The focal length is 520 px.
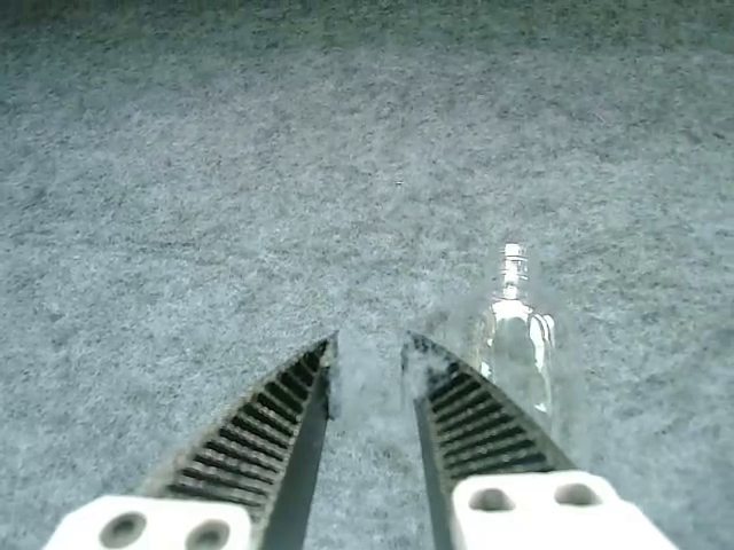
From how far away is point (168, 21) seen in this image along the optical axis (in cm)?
31.9

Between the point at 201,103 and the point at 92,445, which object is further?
the point at 201,103

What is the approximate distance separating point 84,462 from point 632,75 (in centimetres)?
28.5

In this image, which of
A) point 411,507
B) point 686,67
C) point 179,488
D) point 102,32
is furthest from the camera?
point 102,32

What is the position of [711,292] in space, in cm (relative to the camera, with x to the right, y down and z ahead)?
(12.3, 0.6, 18.6)

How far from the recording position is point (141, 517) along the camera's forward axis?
0.071 m

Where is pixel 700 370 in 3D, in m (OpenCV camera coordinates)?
(0.110, 0.032, 0.173)

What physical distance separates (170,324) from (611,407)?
16.3cm

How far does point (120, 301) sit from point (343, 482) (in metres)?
0.118

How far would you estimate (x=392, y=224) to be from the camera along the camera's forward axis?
21.8 centimetres

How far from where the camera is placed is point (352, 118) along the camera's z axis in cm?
25.5

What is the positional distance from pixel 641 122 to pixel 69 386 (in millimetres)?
263

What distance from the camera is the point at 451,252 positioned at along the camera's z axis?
20.8 cm

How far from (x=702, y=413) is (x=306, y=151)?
18.9cm

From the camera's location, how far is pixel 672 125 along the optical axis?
0.230 metres

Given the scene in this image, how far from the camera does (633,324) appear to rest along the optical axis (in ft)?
0.602

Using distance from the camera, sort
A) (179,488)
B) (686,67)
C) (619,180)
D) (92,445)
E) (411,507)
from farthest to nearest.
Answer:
(686,67) > (619,180) > (92,445) > (411,507) > (179,488)

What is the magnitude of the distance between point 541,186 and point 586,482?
164 mm

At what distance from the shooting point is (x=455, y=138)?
0.789 ft

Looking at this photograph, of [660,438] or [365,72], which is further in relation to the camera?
[365,72]

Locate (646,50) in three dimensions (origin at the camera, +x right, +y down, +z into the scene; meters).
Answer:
(0.138, -0.112, 0.258)

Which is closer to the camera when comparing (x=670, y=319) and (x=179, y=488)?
(x=179, y=488)

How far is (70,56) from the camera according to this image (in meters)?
0.312
